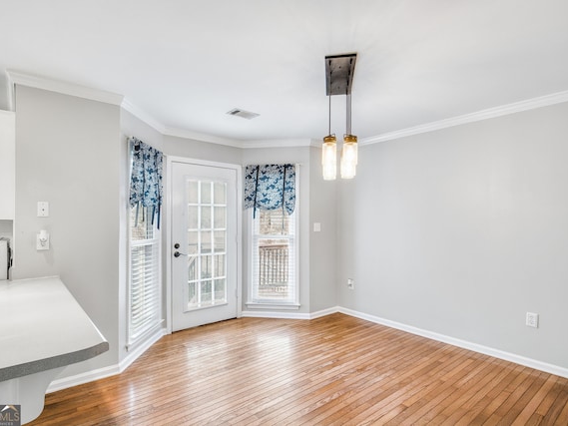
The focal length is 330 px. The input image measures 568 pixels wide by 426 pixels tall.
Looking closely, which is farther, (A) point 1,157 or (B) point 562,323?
(B) point 562,323

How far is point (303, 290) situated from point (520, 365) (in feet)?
7.53

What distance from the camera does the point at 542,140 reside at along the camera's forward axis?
2.91 meters

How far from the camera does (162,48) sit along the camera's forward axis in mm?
1985

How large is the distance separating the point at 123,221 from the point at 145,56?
4.65 feet

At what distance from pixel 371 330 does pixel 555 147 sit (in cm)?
255

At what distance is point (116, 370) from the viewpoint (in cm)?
270

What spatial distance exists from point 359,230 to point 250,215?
57.8 inches

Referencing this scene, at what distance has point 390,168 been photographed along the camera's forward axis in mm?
4039

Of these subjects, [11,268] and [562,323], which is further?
[562,323]

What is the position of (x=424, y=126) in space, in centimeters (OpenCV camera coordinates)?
(155, -96, 364)

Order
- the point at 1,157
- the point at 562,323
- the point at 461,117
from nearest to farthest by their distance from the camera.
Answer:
1. the point at 1,157
2. the point at 562,323
3. the point at 461,117

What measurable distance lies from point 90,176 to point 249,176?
201 centimetres

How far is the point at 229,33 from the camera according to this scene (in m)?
1.83

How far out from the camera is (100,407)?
223 centimetres

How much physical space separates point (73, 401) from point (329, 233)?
325cm

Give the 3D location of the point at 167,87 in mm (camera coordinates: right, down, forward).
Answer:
(-927, -998, 2571)

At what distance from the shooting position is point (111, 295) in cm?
271

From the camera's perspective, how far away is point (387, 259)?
13.3ft

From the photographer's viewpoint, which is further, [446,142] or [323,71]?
[446,142]

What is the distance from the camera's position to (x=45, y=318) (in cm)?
142

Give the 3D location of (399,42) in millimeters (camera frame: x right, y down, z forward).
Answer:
(680, -1004, 1938)

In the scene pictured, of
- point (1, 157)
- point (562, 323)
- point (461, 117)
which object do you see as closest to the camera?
point (1, 157)
